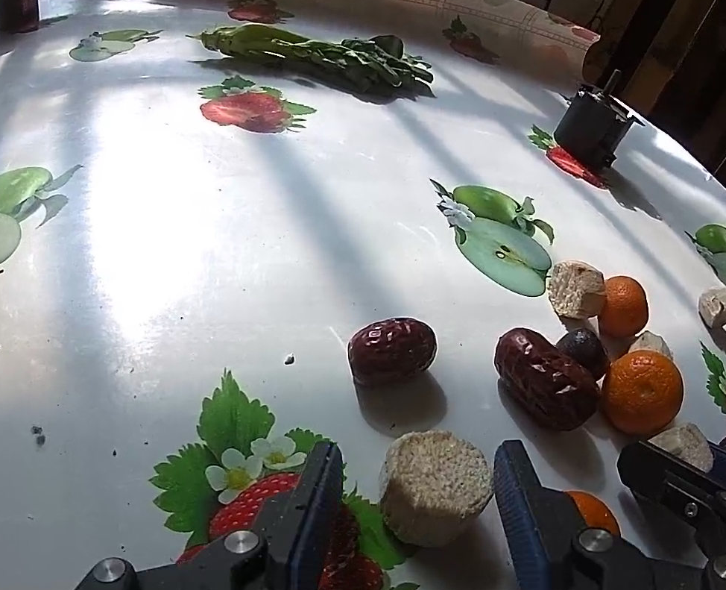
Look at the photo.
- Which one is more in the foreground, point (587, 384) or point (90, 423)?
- Point (90, 423).
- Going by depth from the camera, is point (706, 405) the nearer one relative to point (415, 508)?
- Nope.
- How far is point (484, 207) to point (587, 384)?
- About 13.5 cm.
